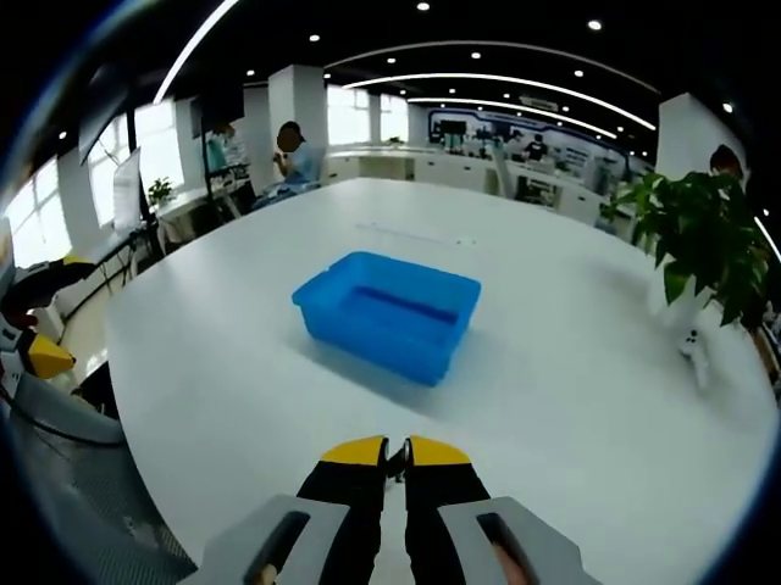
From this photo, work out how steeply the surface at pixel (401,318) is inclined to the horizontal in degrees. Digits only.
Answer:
2
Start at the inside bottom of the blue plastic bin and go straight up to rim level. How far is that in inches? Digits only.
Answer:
2.0
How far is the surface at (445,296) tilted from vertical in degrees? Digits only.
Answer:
9
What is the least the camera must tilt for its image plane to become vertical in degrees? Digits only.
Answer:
34
